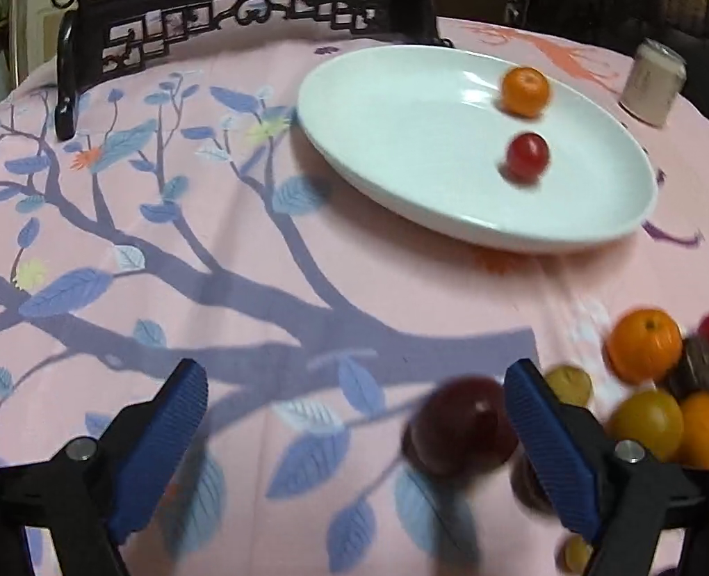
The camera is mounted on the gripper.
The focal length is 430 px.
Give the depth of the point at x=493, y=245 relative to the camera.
approximately 19.6 centimetres

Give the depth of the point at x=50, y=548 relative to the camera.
approximately 10.9 centimetres

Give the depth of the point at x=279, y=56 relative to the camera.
approximately 36.7 centimetres

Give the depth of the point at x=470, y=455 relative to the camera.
approximately 13.1 centimetres

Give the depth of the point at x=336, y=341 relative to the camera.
approximately 18.3 centimetres

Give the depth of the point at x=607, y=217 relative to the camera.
approximately 23.7 centimetres

